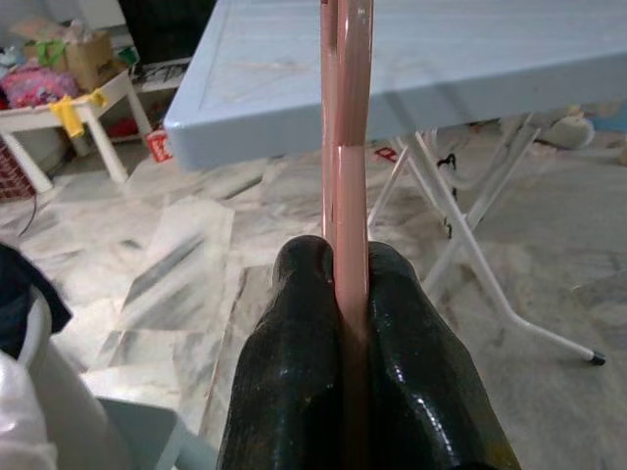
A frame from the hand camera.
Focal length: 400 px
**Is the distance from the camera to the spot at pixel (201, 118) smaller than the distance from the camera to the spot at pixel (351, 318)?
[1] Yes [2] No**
2

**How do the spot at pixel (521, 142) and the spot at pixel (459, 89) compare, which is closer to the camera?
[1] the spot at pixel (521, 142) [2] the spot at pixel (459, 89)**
2

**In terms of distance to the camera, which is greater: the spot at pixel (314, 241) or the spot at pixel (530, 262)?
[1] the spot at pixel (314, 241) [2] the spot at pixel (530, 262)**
2

